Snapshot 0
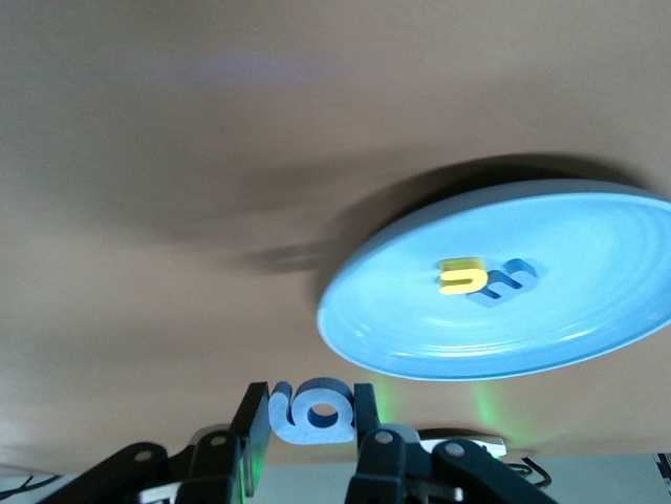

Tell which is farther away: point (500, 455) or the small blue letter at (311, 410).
point (500, 455)
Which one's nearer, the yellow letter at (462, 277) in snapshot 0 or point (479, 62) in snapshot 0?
point (479, 62) in snapshot 0
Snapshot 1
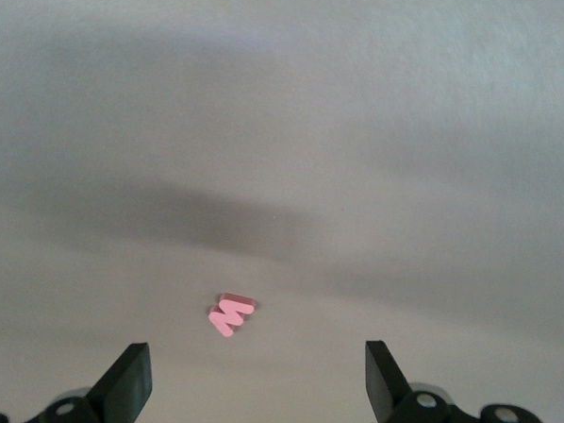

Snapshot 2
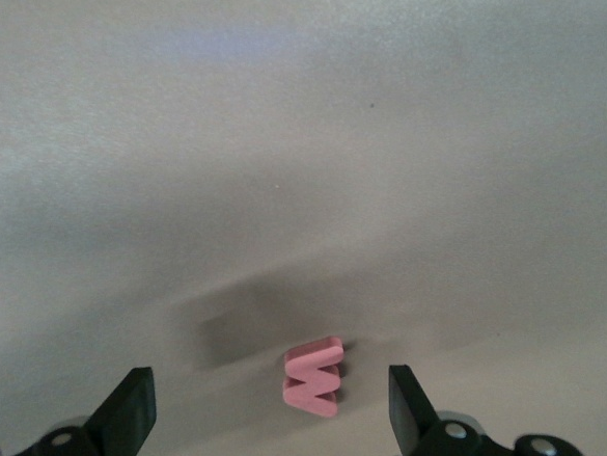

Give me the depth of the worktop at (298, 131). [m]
0.147 m
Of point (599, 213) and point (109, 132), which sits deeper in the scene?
point (599, 213)
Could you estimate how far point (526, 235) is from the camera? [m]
0.166 m
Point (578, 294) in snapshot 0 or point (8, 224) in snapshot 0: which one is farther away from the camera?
point (578, 294) in snapshot 0
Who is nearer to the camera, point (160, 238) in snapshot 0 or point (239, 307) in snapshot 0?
point (160, 238) in snapshot 0
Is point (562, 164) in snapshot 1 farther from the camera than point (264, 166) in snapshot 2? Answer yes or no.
yes
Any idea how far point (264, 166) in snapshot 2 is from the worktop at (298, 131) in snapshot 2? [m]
0.018 m
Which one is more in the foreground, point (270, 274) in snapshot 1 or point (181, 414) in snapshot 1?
point (270, 274) in snapshot 1
